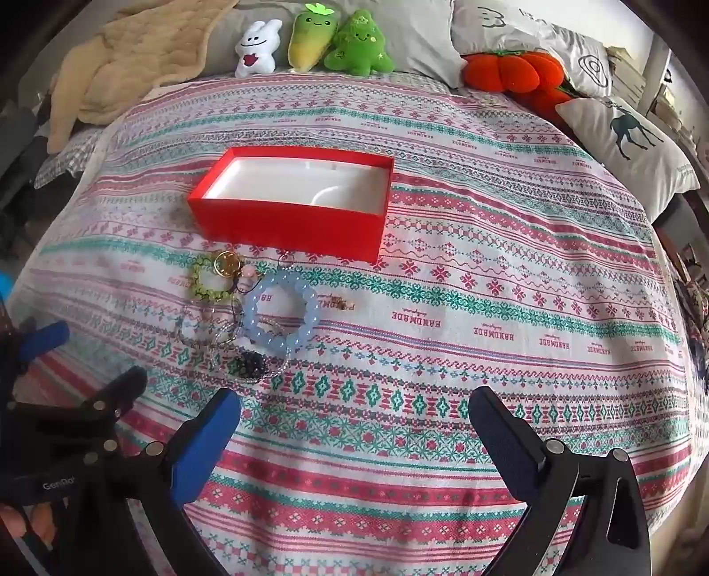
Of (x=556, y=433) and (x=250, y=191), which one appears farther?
(x=250, y=191)

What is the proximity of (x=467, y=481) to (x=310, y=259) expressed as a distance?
22.2 centimetres

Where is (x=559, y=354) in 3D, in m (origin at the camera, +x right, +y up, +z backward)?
(0.193, -0.041, -0.205)

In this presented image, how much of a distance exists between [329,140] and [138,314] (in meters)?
0.314

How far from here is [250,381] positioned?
0.183 m

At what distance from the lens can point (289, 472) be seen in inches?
5.90

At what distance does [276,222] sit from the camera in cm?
21.4

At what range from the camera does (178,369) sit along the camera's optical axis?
0.183 meters

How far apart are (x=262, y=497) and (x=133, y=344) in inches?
6.73

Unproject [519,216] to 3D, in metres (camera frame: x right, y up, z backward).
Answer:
(0.206, 0.120, -0.285)

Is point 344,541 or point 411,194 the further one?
point 411,194

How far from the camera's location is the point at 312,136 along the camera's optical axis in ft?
1.026

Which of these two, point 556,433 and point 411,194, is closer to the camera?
point 556,433

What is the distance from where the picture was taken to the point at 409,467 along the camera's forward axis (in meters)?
0.158

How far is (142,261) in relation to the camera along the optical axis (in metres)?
0.217

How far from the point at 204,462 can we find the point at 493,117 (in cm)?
56.4

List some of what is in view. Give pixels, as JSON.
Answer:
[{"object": "pale blue bead bracelet", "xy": [281, 310]}, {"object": "beige blanket", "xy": [132, 58]}, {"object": "green bead bracelet", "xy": [205, 281]}]

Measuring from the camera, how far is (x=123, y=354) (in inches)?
6.89
